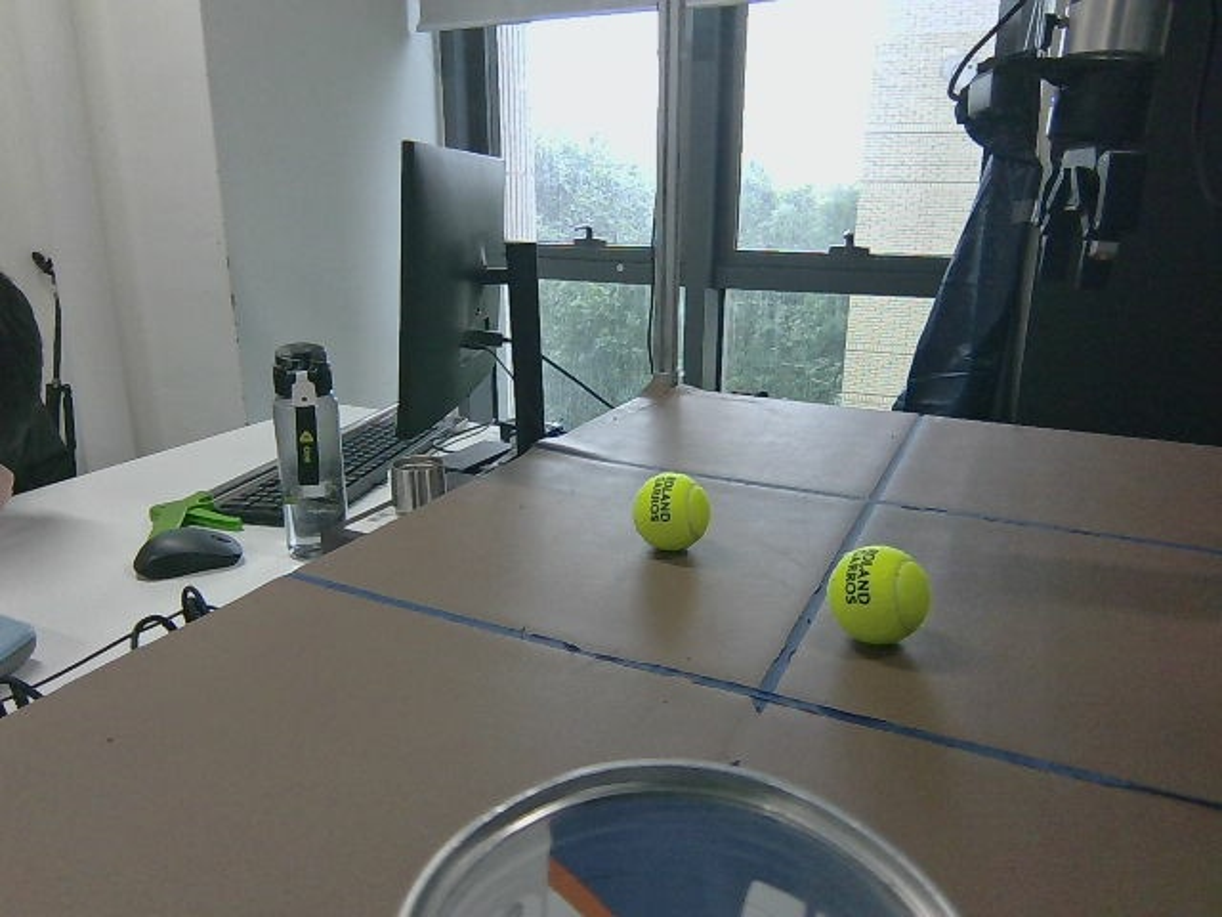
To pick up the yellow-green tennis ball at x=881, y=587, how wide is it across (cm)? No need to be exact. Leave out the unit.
7

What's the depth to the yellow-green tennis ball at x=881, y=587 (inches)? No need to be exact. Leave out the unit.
24

